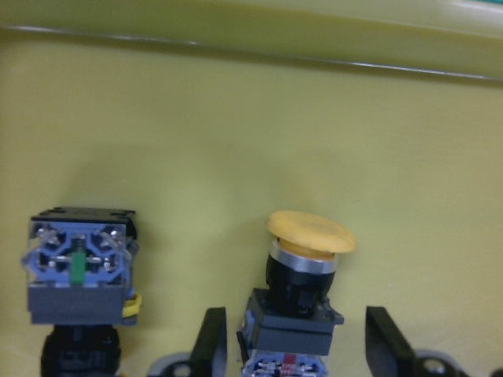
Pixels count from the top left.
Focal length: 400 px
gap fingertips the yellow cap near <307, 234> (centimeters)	3.9
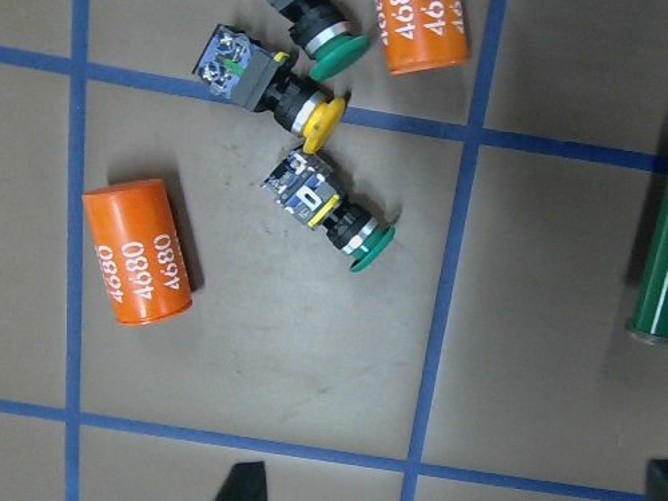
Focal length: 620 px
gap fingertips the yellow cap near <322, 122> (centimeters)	22.8
